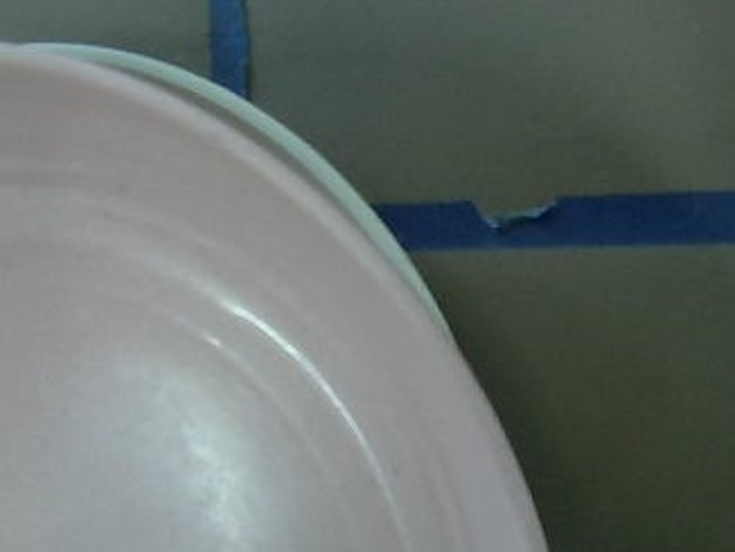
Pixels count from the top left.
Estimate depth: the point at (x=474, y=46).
21.0 centimetres.
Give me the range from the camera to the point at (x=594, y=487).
20.3 centimetres.
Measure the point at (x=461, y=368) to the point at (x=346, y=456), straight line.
3.0 centimetres.
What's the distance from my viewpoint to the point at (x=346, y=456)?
17.7 centimetres.
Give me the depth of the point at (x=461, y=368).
16.0 centimetres.
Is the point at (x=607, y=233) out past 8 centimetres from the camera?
Yes.
